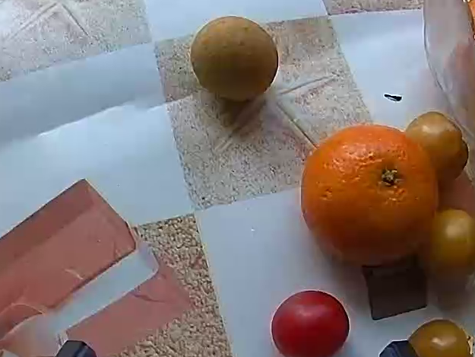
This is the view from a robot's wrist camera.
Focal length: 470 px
**Moving a pointer rightward across the image, is the red cherry tomato located at (308, 326) reached after the brown round fruit located at (234, 58)?**
yes

**Spin the picture half a turn in its own plane. Which side of the brown round fruit located at (234, 58) is the red cherry tomato located at (308, 326) on then, left or right?**
left

